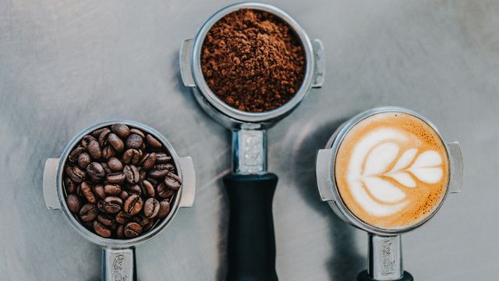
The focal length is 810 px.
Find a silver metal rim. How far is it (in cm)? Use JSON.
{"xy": [80, 225], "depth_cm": 42.6}
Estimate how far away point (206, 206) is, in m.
0.468
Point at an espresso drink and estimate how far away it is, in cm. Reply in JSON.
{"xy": [392, 171], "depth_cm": 44.9}
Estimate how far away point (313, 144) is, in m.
0.480
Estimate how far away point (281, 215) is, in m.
0.476
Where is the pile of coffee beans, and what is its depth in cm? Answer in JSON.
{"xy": [120, 182], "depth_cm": 42.3}
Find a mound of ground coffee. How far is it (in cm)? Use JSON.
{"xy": [253, 61], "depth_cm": 43.5}
